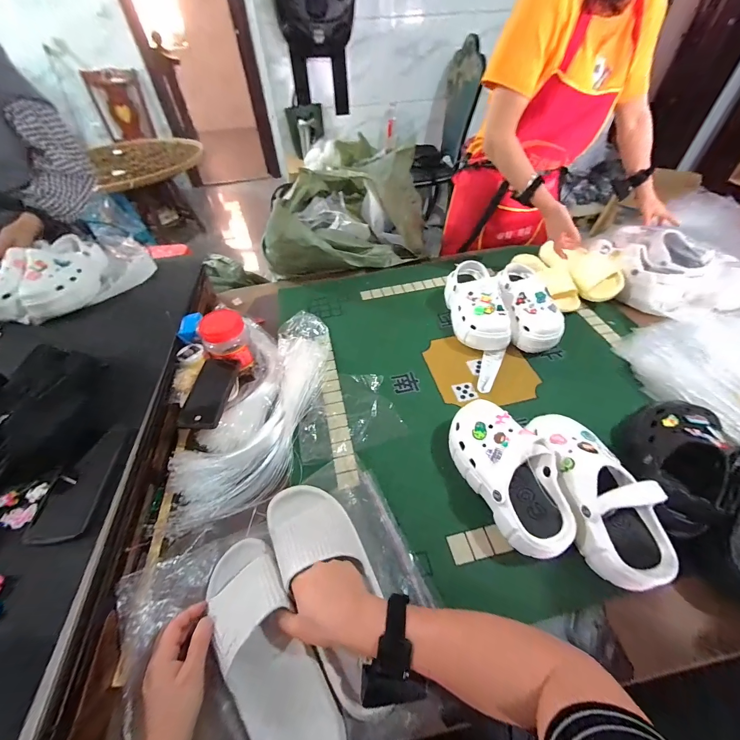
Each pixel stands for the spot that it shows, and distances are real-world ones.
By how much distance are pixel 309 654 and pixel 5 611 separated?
1.162 feet

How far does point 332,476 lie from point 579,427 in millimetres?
416

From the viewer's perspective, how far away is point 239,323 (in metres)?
0.682

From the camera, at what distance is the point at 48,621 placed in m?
0.366

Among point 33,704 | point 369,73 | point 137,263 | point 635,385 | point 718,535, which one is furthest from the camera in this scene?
point 369,73

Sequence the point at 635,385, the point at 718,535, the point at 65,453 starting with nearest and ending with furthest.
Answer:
the point at 718,535, the point at 65,453, the point at 635,385

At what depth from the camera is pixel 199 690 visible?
1.209 feet

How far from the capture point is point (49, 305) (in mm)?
718

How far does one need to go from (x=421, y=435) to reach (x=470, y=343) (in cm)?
26.8

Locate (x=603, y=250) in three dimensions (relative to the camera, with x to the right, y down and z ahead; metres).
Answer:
(0.621, -0.317, 0.863)

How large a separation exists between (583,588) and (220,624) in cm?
49.6

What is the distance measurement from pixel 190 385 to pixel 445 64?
2550 mm

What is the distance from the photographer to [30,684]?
1.091 ft

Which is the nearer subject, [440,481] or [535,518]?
[535,518]

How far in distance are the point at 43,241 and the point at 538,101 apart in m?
1.252

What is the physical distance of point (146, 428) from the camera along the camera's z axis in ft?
1.837

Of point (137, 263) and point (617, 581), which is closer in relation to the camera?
point (617, 581)

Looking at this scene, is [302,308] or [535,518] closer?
[535,518]

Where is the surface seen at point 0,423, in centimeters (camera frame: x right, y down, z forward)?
(-54.2, 7.8, 47.6)

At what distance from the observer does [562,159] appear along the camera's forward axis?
0.847 m

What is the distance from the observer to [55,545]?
0.420 metres

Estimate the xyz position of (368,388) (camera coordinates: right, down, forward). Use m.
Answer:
(-0.004, 0.040, 0.698)

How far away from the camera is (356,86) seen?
6.895 ft
